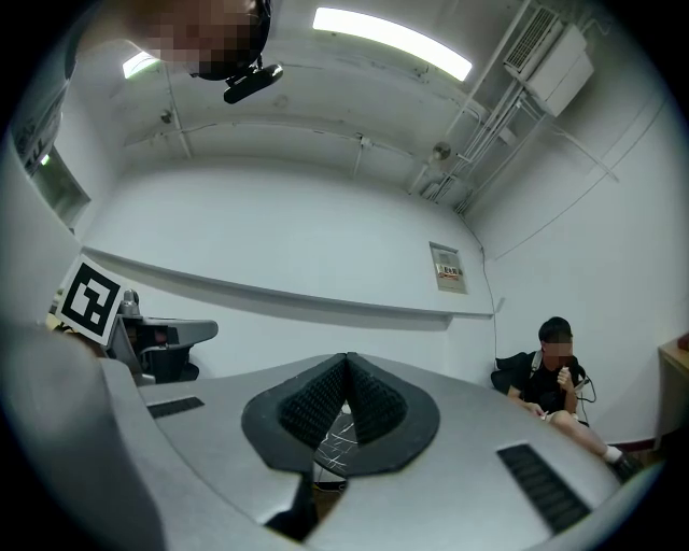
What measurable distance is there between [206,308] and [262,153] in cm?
188.0

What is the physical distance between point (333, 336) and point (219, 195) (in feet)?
5.652

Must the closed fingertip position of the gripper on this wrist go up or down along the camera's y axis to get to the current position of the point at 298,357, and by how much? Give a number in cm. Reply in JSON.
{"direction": "down", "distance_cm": 54.2}

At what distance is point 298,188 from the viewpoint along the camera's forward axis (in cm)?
153.1

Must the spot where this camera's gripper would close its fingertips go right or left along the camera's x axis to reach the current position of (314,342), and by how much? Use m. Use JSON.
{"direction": "left", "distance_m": 0.214}

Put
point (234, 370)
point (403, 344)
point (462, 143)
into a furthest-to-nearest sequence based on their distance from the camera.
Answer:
point (462, 143)
point (403, 344)
point (234, 370)

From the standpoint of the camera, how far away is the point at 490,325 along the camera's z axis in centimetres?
145.5

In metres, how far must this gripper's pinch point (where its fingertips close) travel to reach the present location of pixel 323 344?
1.143

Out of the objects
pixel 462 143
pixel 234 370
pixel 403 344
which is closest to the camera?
pixel 234 370

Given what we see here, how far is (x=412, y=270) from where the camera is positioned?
1.415 meters

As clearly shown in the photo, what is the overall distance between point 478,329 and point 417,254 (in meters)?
1.064

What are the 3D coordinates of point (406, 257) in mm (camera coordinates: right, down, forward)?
(573, -153, 1460)

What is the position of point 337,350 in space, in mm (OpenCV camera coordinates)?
(-56, 567, 1144)

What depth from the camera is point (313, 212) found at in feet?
4.705

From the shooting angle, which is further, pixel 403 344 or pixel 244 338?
pixel 403 344

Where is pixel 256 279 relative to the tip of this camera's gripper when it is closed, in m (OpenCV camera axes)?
(-0.613, -0.016, 0.956)

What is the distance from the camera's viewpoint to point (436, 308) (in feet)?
4.280

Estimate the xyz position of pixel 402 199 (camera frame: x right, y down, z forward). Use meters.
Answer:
(0.712, -0.931, 1.868)

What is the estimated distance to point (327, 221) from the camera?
56.05 inches

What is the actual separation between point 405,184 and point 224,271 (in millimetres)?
2282

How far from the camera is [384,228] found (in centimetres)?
155.6

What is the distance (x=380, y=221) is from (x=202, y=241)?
163.2 centimetres

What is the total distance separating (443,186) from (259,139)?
2.388 m

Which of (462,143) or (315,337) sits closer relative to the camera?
(315,337)

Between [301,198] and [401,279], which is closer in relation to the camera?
[401,279]

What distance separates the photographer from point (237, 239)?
1151 mm

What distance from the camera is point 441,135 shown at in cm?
143.5
